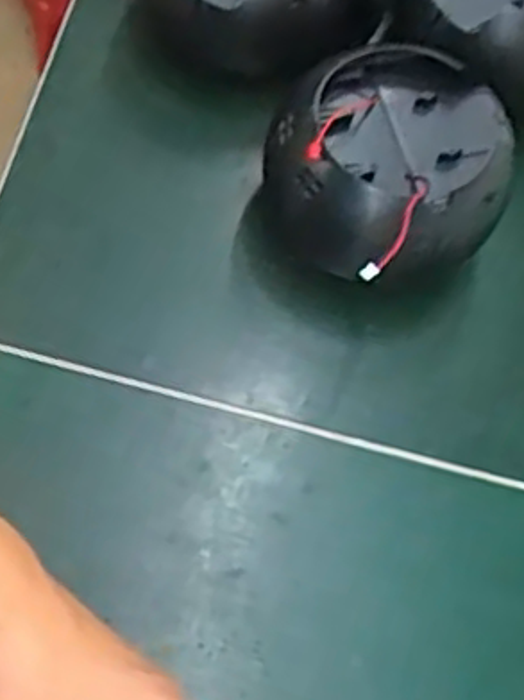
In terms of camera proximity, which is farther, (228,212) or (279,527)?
(228,212)

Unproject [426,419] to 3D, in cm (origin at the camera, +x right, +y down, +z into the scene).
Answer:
(8.9, 3.8, 56.2)

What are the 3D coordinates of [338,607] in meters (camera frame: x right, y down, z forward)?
(0.038, 0.132, 0.523)

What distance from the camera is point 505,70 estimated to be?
569 mm

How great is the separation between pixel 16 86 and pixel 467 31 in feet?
3.421

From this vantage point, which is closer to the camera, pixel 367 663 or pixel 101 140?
pixel 367 663

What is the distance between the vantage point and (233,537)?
0.526 metres

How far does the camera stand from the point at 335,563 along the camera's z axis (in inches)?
20.86

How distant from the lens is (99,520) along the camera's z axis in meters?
0.522

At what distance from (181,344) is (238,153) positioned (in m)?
0.127

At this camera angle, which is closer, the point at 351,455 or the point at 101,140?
the point at 351,455

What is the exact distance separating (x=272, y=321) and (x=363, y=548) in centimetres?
13.6

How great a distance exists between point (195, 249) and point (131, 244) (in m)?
0.038

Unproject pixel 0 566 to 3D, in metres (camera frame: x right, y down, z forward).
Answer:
(-0.089, 0.074, 0.338)

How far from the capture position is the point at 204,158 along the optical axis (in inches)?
24.18

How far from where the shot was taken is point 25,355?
1.795ft

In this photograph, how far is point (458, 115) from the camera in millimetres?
556

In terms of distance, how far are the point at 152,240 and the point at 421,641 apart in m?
0.269

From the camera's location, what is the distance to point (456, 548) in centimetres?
54.4

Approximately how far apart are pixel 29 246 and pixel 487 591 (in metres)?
0.317

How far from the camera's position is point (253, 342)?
57.6 centimetres
